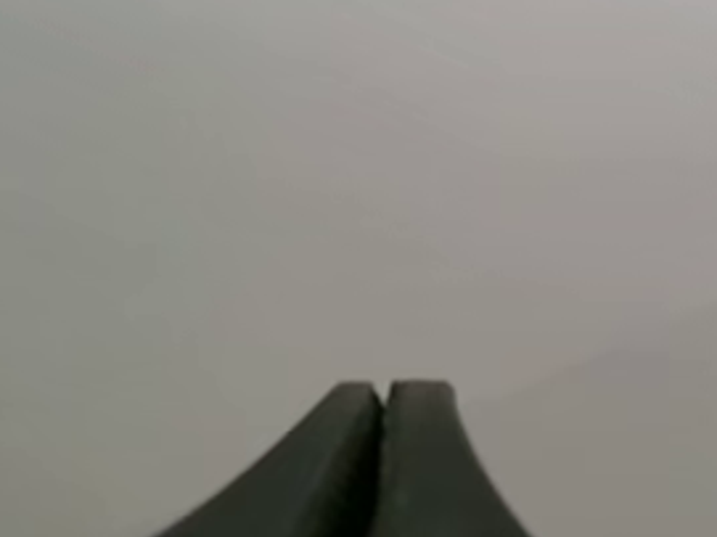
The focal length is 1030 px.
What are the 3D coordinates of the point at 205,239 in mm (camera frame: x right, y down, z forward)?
(-65, -14, 460)

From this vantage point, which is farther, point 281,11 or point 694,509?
point 694,509

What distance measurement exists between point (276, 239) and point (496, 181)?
99mm

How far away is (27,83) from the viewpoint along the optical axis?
44.0cm

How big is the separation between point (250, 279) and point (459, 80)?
0.128 metres

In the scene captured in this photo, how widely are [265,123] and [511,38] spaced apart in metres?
0.109

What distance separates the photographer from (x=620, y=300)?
454 millimetres

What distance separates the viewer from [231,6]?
16.49 inches

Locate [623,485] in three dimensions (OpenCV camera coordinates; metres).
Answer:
(0.126, 0.103, 0.490)

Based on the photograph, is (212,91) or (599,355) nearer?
(212,91)

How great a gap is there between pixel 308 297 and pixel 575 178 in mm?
129

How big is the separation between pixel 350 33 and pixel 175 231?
0.117 m

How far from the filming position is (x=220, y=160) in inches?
17.54

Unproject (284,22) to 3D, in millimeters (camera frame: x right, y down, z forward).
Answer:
(-30, -101, 420)

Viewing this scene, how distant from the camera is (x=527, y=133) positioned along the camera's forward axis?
429 millimetres

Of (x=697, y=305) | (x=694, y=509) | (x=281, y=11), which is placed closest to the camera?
(x=281, y=11)

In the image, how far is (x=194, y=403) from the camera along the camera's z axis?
49.3 centimetres

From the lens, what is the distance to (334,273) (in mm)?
461

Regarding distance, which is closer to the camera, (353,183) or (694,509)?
(353,183)

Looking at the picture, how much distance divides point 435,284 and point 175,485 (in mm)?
159

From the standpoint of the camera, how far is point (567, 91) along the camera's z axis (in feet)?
1.377

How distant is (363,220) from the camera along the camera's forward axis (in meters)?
0.450

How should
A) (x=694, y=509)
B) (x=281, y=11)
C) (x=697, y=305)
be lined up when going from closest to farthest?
(x=281, y=11) < (x=697, y=305) < (x=694, y=509)
